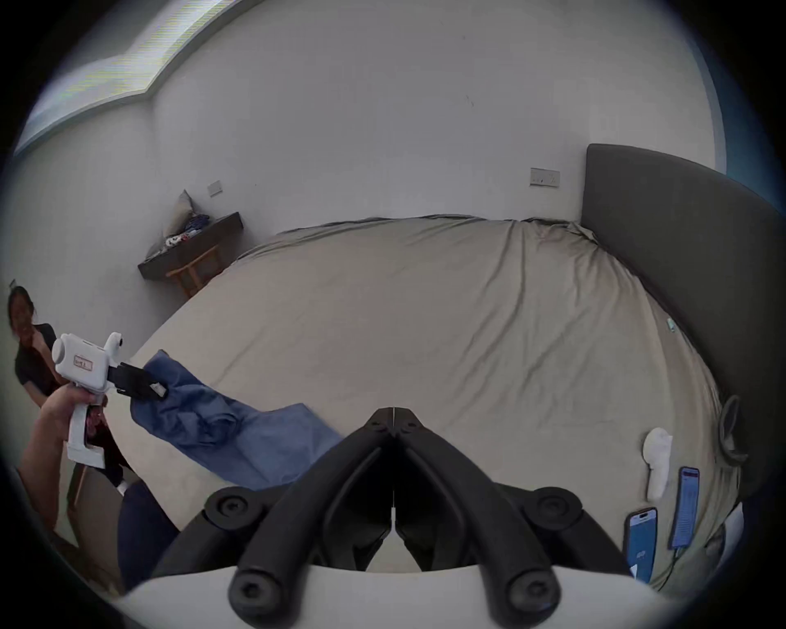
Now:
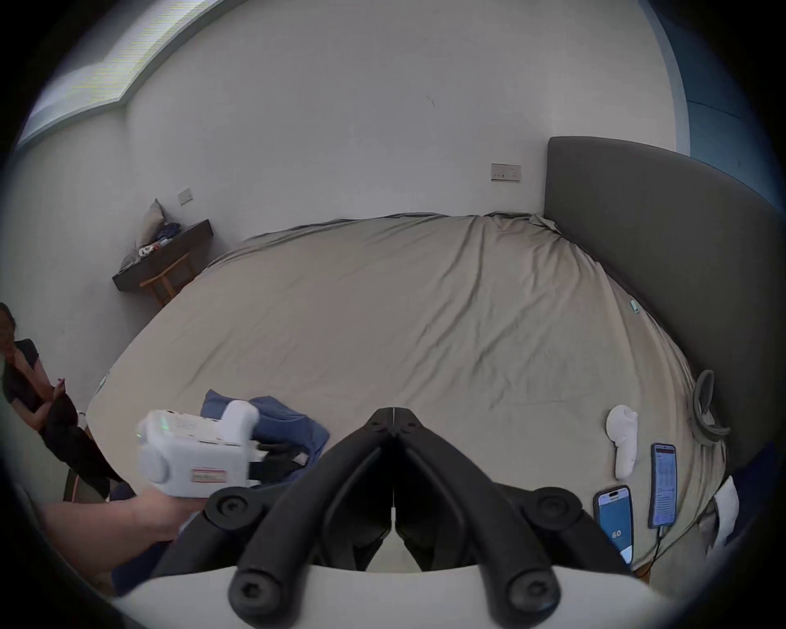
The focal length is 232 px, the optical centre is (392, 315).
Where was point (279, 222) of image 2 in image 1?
[311, 218]
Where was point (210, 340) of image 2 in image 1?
[239, 337]
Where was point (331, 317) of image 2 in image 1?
[371, 321]
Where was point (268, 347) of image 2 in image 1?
[303, 349]
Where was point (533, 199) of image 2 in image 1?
[571, 206]
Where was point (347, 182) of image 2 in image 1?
[383, 181]
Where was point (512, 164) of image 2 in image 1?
[551, 169]
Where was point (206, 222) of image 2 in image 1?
[236, 215]
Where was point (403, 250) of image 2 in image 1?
[443, 253]
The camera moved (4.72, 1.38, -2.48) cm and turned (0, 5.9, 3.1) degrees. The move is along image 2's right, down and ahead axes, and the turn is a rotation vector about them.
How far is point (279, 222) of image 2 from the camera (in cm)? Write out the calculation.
Match in image 1: (311, 218)
Lens distortion: too large to triangulate
Depth ≈ 131.6 cm
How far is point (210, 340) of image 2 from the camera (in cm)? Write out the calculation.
Match in image 1: (239, 337)
Lens distortion: too large to triangulate
Depth ≈ 54.6 cm
